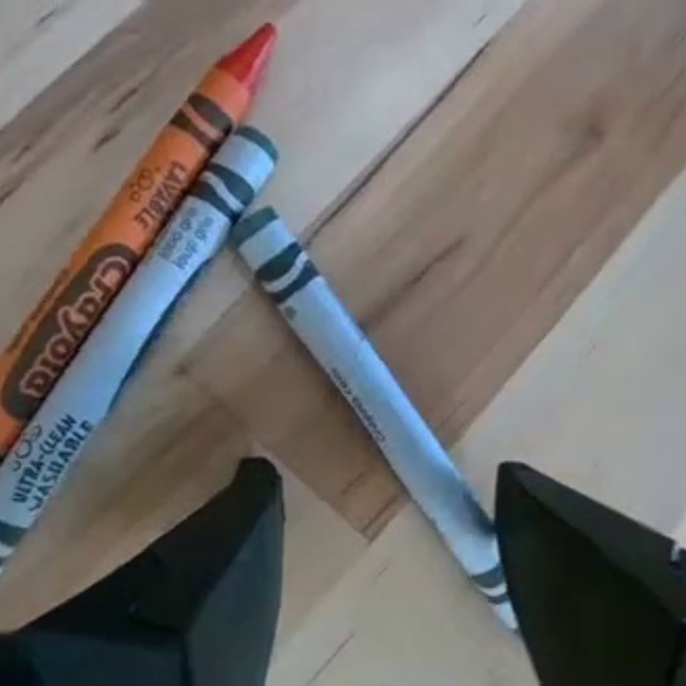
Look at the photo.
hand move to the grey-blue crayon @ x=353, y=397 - Left by 7 millimetres; up by 14 millimetres; forward by 5 millimetres
